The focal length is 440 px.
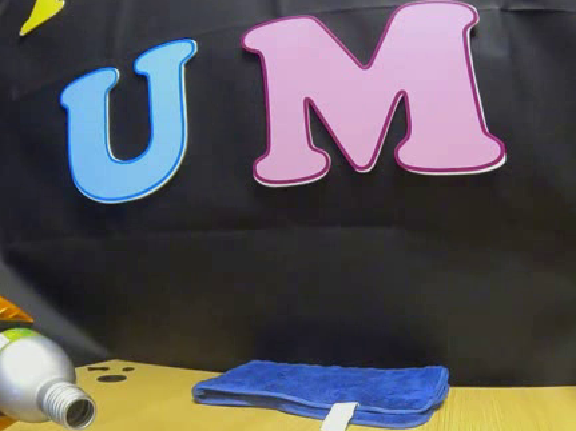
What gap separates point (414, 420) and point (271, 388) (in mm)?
223

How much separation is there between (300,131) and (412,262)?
0.290m

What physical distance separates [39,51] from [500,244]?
130.7cm

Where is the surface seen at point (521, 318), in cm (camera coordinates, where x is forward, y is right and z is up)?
(52.2, 33.0, -15.1)

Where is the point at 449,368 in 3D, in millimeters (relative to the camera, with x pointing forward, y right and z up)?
(570, 245, -253)

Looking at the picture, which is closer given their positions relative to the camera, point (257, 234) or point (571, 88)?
point (571, 88)

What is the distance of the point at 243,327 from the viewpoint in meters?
0.722

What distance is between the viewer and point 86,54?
3.084 feet

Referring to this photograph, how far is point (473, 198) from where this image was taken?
1.812ft

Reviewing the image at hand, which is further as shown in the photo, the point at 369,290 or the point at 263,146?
the point at 263,146

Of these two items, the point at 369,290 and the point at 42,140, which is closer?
the point at 369,290

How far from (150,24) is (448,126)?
2.286 feet

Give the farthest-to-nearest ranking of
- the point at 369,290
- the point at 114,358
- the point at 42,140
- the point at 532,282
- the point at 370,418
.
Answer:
the point at 42,140, the point at 114,358, the point at 369,290, the point at 532,282, the point at 370,418

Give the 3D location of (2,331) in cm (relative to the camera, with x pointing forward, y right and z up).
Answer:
(23.2, -19.4, -7.8)

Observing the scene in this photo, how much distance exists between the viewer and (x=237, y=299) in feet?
2.383

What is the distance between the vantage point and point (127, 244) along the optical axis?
0.838 m

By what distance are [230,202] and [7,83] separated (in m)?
1.011

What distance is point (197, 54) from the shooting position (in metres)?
0.782

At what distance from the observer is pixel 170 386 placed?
26.48 inches

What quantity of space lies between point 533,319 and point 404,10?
56.2cm

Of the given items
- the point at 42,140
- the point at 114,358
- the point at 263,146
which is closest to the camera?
the point at 263,146

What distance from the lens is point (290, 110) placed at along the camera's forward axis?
684mm

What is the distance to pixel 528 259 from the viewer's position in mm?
517
